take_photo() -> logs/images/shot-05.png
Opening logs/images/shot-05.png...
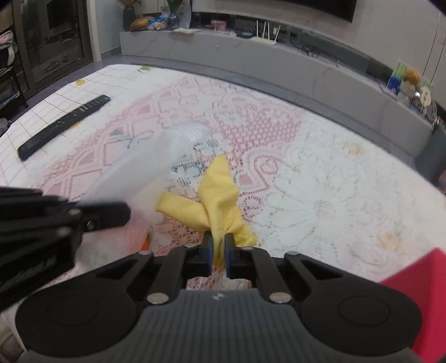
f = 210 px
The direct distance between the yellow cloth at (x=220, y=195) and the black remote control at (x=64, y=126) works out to 14 inches.
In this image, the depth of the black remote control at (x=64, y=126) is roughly 12 inches.
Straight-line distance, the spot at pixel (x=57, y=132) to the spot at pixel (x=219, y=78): 53 inches.
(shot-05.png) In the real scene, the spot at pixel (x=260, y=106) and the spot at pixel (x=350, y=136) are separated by 7 inches, point to point.
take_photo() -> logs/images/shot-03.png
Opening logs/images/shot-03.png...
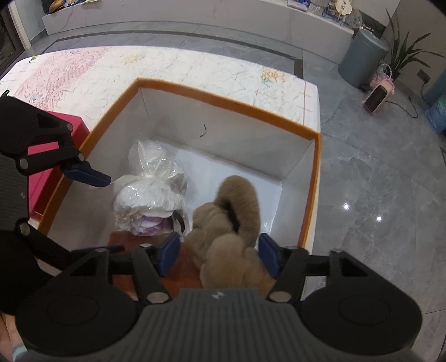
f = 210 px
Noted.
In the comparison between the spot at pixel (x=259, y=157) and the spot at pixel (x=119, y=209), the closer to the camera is the spot at pixel (x=119, y=209).
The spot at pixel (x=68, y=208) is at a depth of 6 inches.
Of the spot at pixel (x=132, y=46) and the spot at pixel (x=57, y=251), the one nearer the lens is the spot at pixel (x=57, y=251).
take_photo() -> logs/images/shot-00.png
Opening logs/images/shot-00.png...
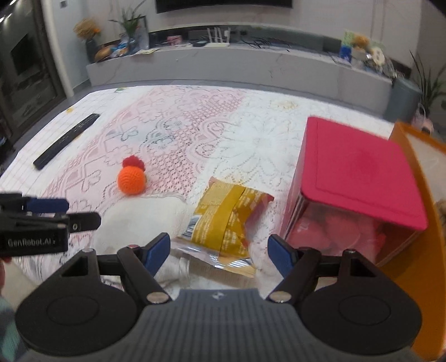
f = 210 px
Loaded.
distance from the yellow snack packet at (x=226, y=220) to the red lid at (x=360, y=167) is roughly 5 inches
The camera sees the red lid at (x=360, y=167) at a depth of 6 inches.
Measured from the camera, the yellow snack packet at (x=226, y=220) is 8 inches away.
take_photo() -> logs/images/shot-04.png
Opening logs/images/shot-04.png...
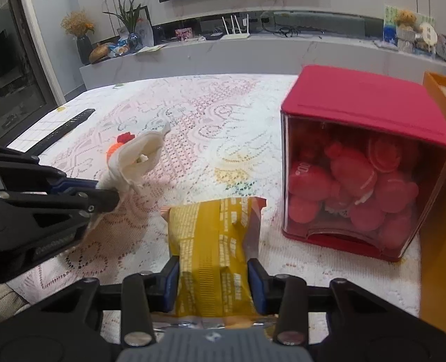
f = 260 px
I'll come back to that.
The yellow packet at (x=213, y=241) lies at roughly 5 inches from the camera.
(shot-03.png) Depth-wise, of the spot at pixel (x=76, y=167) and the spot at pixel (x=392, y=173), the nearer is the spot at pixel (x=76, y=167).
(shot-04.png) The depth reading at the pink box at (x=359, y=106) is 6 inches.
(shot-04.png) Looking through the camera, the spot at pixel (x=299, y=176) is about 7 inches away.
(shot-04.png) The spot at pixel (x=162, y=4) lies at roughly 68 inches from the camera.
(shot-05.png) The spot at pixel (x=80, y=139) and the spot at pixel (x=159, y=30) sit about 73 inches from each other.
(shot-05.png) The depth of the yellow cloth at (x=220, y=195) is 6 inches.
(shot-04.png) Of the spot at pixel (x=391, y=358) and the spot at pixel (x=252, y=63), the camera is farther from the spot at pixel (x=252, y=63).
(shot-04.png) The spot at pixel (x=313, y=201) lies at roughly 7 inches from the camera.
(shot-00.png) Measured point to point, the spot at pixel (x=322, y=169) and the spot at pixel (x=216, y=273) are 6 inches apart.
